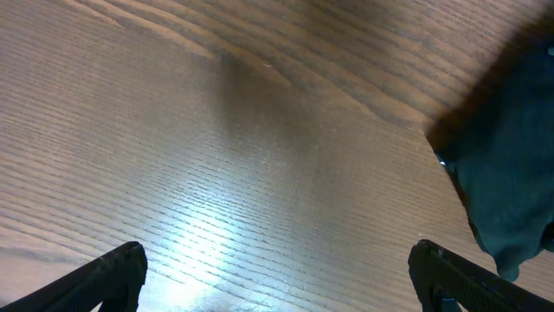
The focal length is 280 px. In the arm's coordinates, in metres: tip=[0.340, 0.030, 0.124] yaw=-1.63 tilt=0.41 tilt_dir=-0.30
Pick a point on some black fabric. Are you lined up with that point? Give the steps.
Black fabric: pixel (497, 159)
Spot straight below the gripper: (260, 188)
Gap right in the picture ~ 0.186 m
Gap up in the picture ~ 0.027 m
Picture right, in the arm's axes = (cos(yaw), sin(yaw)) = (cos(-1.63), sin(-1.63)) = (-0.059, -0.998)
Picture up, in the arm's axes = (-sin(yaw), cos(yaw)) = (0.998, -0.059)
Move = gap right * picture right + gap up * picture up = 0.186 * (-0.059, -0.998) + 0.027 * (0.998, -0.059) = (0.016, -0.187) m
Target = tip + move = (0.340, 0.030) + (0.016, -0.187) = (0.356, -0.157) m
Distance to move = sqrt(0.016**2 + (-0.187)**2) = 0.188 m
Lined up (within 0.02 m)? 0.188 >= 0.02, so no
